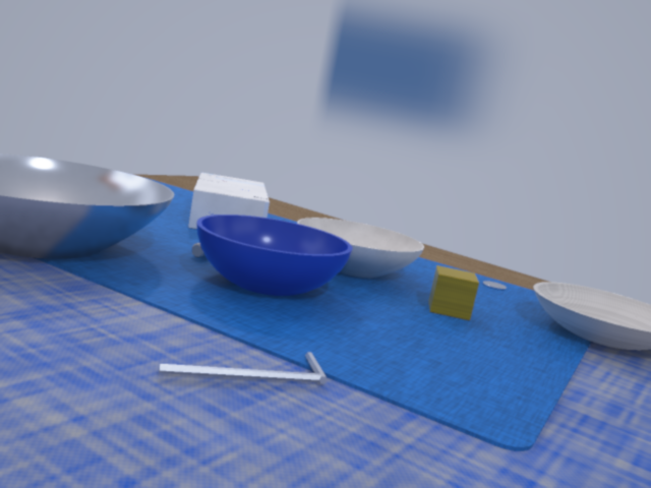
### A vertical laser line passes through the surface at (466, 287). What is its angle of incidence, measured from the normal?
90°

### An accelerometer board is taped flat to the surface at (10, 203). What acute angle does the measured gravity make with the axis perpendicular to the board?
68°

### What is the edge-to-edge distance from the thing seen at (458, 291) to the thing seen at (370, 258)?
1 inch

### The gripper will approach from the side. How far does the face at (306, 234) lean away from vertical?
13°

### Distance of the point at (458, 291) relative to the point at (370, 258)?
3 inches

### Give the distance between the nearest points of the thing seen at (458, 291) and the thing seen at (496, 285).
4 inches

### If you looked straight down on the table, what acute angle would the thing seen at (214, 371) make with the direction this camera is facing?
72°

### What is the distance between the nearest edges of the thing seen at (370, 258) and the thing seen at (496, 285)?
3 inches

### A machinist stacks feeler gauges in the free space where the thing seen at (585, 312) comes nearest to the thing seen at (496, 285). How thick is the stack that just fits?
2 inches

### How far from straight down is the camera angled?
78°

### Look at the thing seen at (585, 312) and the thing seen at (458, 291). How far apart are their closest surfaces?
2 inches

